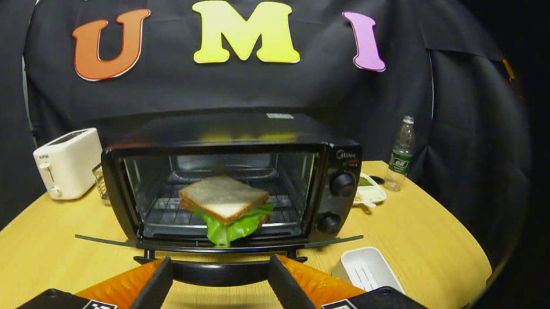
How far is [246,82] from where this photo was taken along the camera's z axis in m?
0.579

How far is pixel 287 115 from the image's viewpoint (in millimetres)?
407

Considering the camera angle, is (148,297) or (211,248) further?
(211,248)

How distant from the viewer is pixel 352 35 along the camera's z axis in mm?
618

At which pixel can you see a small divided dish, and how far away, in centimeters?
[371, 190], 45.7 centimeters

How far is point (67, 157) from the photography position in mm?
290

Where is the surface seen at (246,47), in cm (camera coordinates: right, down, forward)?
(-6.3, -36.1, 55.7)

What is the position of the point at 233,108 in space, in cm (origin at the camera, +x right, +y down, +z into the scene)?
(-11.4, -14.9, 58.7)

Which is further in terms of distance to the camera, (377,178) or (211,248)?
(377,178)

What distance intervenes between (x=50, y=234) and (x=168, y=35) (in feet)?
2.178

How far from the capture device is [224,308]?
18.2cm

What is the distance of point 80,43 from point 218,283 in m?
0.833

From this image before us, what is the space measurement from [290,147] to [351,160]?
80 mm

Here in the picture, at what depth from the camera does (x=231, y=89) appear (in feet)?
1.882

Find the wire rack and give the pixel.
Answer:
(162, 212)

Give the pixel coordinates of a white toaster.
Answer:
[67,162]

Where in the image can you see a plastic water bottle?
(402,155)

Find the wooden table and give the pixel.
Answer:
[432, 238]

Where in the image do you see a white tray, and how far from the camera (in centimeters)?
(369, 268), 24.9 centimeters

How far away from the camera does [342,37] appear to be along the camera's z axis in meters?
0.613

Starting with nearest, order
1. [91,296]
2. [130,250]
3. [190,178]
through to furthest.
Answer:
[91,296] < [130,250] < [190,178]

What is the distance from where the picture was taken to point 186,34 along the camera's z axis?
50.0cm

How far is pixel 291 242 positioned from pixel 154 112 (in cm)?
52.4
